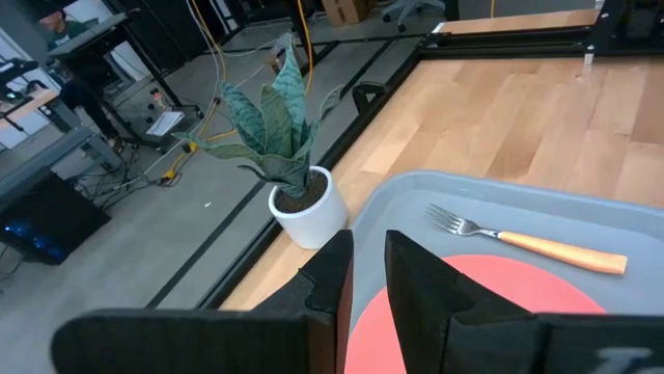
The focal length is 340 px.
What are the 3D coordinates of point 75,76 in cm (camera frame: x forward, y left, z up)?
(244.4, 191.3, 83.8)

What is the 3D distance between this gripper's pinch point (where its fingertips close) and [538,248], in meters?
0.328

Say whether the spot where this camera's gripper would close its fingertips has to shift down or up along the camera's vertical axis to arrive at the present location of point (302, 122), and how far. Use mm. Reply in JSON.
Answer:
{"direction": "up", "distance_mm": 101}

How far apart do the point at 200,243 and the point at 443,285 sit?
6.625 feet

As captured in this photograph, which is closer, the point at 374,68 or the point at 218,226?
the point at 218,226

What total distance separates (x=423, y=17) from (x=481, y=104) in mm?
3120

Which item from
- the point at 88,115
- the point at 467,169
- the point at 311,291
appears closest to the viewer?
the point at 311,291

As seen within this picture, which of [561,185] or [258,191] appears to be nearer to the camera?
[561,185]

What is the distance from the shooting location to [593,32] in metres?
0.579

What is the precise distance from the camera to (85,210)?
2.369m

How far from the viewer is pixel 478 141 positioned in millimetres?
518

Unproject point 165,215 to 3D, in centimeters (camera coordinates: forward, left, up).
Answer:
(224.2, 113.8, -16.9)

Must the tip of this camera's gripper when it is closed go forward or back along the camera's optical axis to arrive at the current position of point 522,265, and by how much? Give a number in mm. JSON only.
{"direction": "forward", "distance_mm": 232}

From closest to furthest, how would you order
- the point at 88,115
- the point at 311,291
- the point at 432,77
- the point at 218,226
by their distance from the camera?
the point at 311,291 → the point at 432,77 → the point at 218,226 → the point at 88,115

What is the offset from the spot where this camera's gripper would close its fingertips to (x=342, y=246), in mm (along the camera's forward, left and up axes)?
(-18, 8, 4)

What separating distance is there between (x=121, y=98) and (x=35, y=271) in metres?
2.038

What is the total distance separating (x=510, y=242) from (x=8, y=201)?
2.780 m

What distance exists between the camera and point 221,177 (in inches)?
92.59

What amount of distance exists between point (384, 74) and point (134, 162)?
7.624ft

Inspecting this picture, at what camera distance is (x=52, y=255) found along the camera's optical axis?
2.246 metres

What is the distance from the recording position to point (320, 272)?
0.075 metres

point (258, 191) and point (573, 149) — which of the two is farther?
point (258, 191)

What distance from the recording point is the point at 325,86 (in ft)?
9.315

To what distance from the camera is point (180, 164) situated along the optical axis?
2688 mm

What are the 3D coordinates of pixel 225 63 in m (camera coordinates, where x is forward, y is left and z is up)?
(3.965, 1.299, 1.498)

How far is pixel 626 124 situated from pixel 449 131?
230 millimetres

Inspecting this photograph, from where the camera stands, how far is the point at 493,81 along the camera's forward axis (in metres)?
0.615
